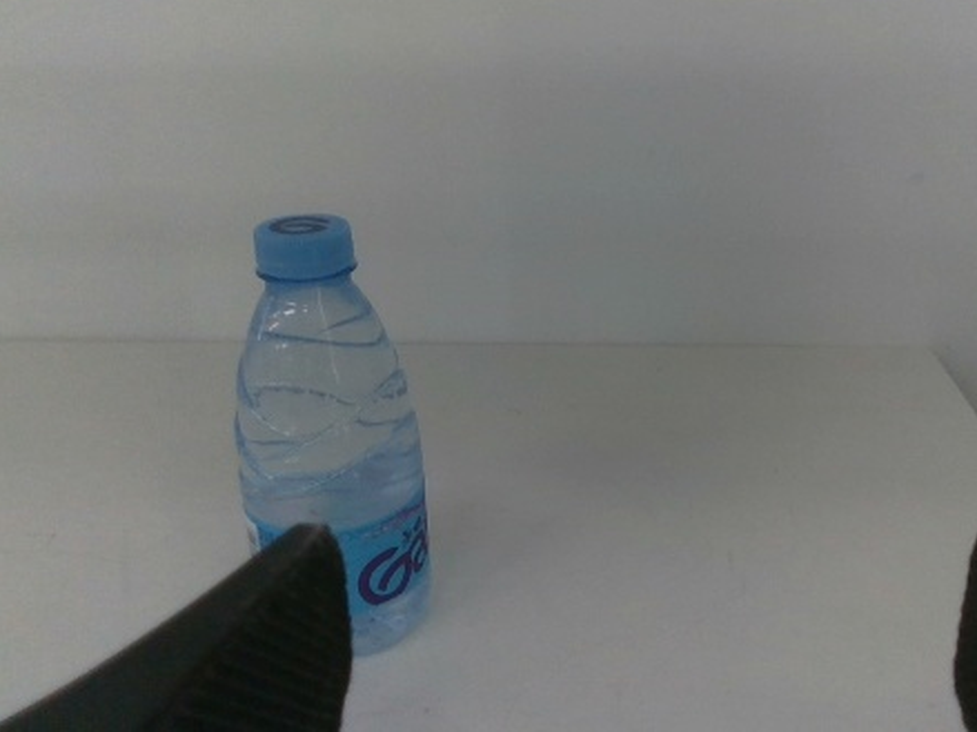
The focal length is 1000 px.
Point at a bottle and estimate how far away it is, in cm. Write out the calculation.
Position in the image: (328, 430)
Endpoints: (239, 443), (416, 427)
Apparent size = sqrt((416 - 239)^2 + (443 - 427)^2) = 178 px
Real size ≈ 6.2 cm
Depth = focal length * real size / apparent size = 1000 * 6.2 / 178 = 34.8 cm
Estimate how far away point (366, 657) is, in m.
0.380
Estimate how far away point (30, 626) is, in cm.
39.5
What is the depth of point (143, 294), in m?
0.637
